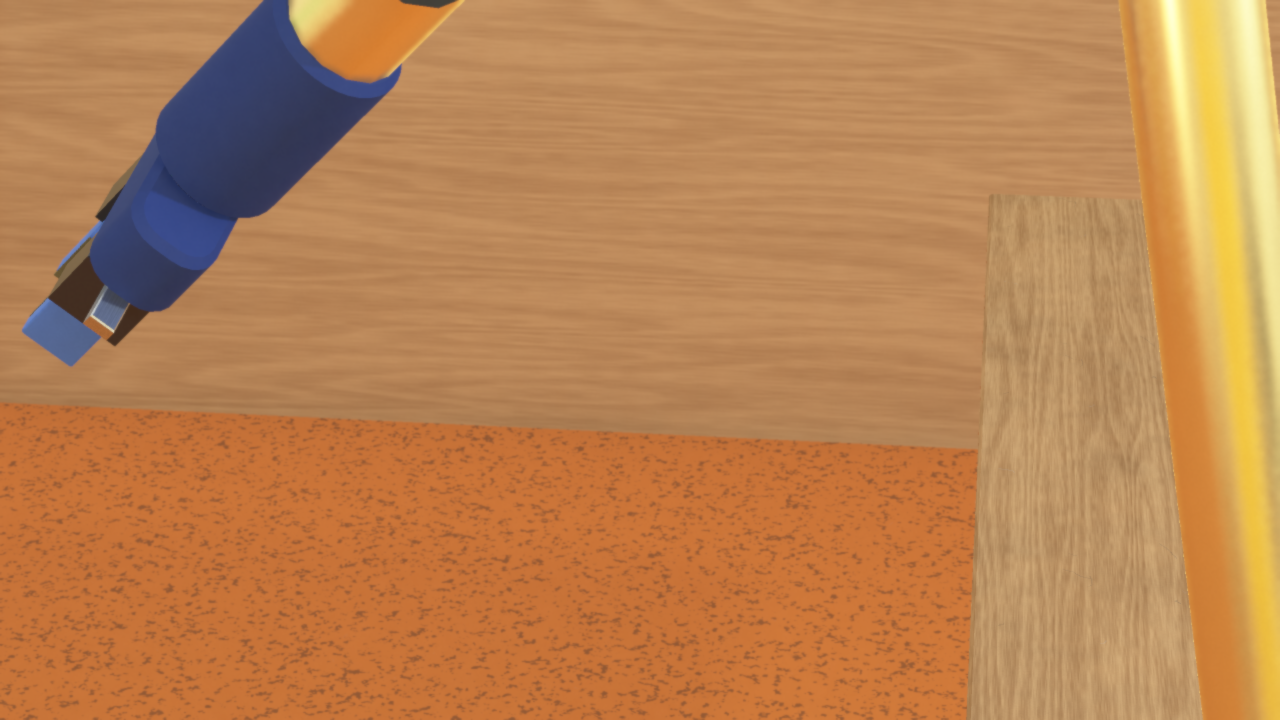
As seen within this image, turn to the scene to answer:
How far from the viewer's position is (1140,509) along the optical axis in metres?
1.635

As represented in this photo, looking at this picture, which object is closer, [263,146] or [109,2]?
[263,146]

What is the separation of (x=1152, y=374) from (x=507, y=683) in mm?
1619

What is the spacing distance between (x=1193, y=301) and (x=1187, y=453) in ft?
0.159

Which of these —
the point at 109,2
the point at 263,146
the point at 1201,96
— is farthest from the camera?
the point at 109,2

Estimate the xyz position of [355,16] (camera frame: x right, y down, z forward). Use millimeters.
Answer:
(-88, -107, 961)

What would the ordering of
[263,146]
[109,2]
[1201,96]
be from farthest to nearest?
[109,2] → [263,146] → [1201,96]

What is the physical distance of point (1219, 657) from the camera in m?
0.928

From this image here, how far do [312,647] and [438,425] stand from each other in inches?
26.33

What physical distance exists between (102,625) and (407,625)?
1.121 ft

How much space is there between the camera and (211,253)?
1.019 metres

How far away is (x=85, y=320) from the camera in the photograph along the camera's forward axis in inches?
40.16

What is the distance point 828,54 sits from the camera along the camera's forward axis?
3815 mm

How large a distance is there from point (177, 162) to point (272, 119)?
0.045 metres

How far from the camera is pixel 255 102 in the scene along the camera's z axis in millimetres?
989

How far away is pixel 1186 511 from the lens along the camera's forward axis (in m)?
0.922

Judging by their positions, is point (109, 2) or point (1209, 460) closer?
point (1209, 460)

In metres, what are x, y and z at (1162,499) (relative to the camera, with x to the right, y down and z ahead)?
(0.278, 0.074, 1.648)

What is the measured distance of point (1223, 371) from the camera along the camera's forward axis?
0.897 m

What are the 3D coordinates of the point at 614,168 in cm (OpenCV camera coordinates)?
(-3.2, -24.1, 389.8)

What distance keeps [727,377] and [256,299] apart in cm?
61.9

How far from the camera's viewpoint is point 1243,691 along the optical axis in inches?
36.45

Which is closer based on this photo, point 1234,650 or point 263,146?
point 1234,650
